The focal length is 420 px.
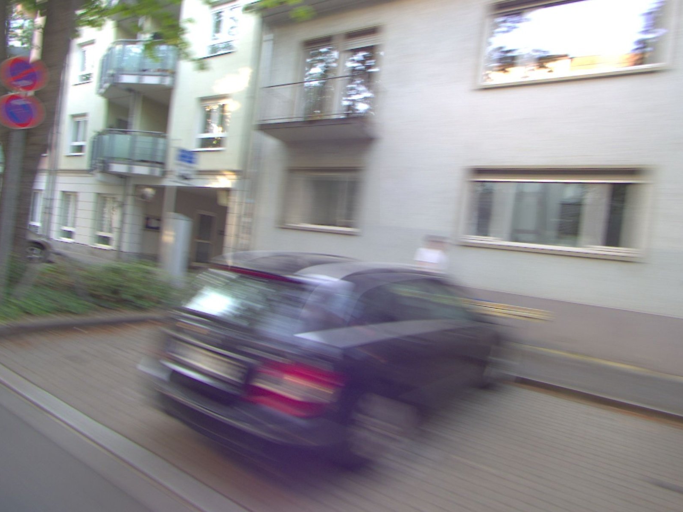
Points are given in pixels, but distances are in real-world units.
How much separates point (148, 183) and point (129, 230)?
5.98ft

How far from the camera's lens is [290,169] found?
36.7 ft

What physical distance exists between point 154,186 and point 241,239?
15.2 feet

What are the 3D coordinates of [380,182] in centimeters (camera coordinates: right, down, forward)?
(91, -161, 961)

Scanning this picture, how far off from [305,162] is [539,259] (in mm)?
6139

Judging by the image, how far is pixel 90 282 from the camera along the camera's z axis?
690 cm

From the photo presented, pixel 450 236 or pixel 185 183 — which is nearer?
pixel 450 236

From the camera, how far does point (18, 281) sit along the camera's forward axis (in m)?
6.07

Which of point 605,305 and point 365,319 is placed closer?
point 365,319

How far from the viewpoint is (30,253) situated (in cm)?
638

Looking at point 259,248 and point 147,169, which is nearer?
point 259,248

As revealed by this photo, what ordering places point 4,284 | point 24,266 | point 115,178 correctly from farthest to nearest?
1. point 115,178
2. point 24,266
3. point 4,284

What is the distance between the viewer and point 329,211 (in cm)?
1423

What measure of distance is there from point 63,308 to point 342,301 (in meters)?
5.08

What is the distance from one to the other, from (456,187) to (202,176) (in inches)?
315

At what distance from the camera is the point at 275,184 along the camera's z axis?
11.5m

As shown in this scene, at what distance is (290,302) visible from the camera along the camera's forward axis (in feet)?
8.74

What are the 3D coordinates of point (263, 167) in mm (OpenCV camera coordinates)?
(-2117, -2332, 11749)

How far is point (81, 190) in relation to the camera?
1724 cm

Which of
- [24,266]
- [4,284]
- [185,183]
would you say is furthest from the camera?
[185,183]

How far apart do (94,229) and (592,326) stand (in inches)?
666

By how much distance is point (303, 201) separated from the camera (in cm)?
1324

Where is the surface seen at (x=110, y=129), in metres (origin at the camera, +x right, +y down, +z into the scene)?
(-8.82, -4.67, 16.76)
